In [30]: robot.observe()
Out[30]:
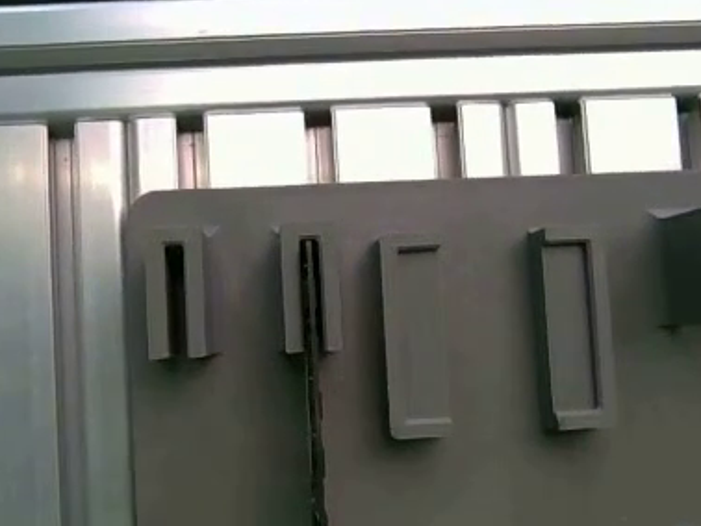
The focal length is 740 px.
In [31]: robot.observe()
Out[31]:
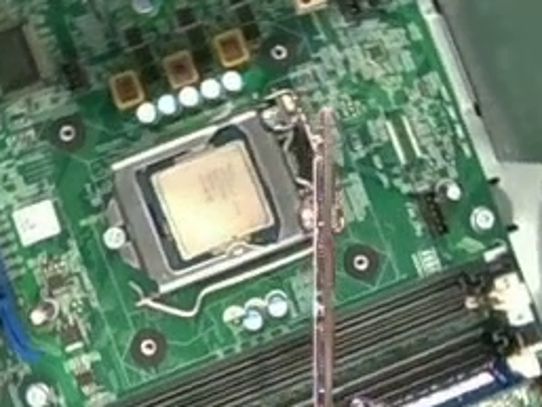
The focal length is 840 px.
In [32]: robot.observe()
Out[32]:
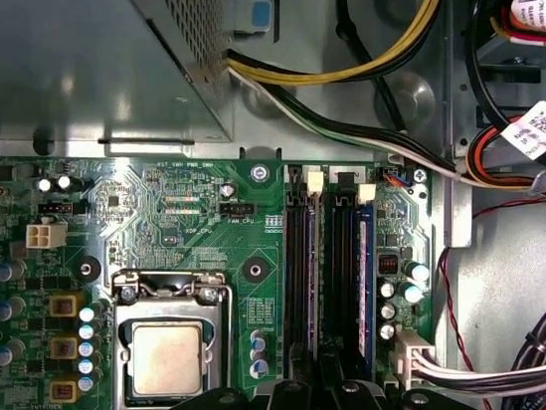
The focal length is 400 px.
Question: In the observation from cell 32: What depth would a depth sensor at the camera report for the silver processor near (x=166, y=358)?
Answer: About 6.8 inches.

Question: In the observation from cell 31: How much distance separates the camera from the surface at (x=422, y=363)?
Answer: Roughly 11.0 inches.

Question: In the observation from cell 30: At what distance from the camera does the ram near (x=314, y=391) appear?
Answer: Roughly 7.6 inches from the viewpoint.

